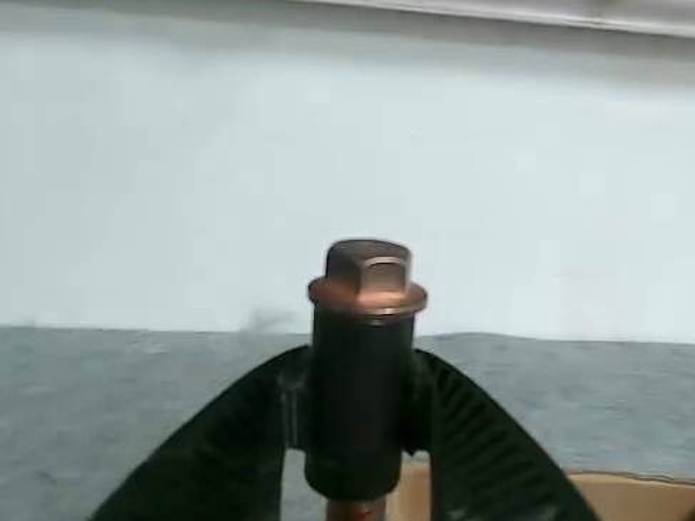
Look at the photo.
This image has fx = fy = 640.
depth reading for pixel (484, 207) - 463 mm
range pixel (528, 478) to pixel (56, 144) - 417 mm
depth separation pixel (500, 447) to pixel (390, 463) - 26 mm
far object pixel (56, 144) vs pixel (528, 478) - pixel (56, 144)
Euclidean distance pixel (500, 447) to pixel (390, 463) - 32 mm
